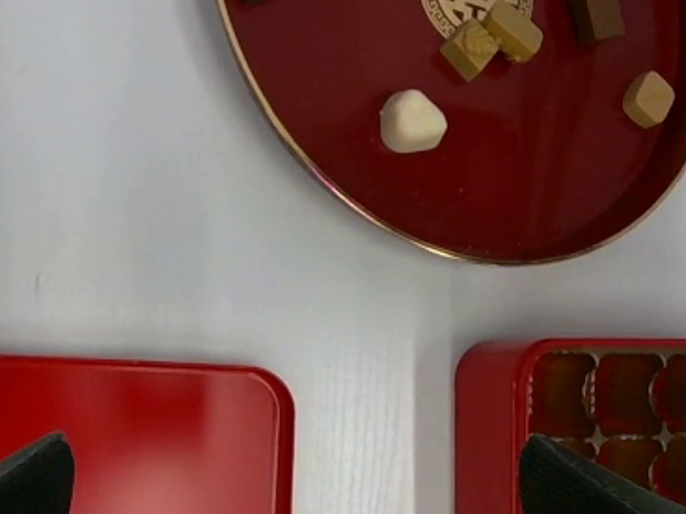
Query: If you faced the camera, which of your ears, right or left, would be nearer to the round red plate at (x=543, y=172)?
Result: left
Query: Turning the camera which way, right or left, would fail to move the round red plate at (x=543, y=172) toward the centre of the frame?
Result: left
